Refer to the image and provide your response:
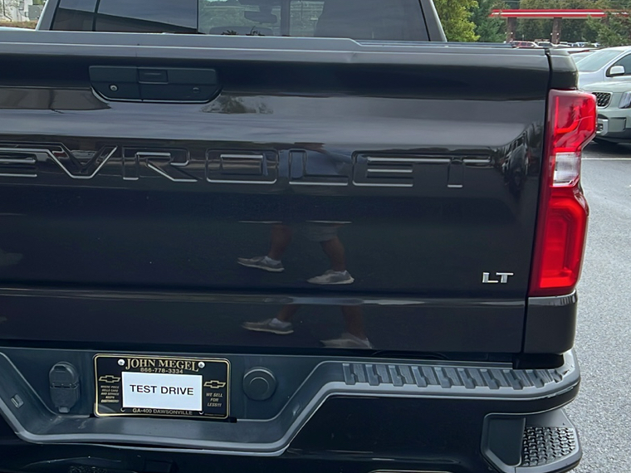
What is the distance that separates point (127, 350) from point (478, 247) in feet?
3.33

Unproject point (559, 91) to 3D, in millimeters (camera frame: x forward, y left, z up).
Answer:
(2255, -636, 380)

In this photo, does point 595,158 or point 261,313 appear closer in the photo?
point 261,313

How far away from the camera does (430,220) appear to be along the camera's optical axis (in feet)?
7.39

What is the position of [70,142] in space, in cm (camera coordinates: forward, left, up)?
(216, 65, 25)

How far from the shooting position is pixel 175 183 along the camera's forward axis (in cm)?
220

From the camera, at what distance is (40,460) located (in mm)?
2345

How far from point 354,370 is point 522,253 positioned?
0.55 meters

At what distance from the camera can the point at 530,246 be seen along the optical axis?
2.30 m

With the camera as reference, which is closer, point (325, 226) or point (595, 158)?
point (325, 226)

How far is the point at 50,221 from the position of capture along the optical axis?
7.26 ft

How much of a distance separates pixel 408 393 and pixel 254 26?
7.44 feet

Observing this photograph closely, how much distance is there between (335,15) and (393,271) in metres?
2.03

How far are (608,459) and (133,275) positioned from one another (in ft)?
8.19

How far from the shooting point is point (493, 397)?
2.26 meters

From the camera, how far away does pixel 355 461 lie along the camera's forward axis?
2340 mm

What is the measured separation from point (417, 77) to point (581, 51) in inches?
826

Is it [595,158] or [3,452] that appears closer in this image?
[3,452]

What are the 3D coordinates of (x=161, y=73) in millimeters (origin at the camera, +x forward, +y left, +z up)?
(2174, 407, 429)

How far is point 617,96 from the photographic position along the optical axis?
14871 mm

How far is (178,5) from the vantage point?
3.89 meters
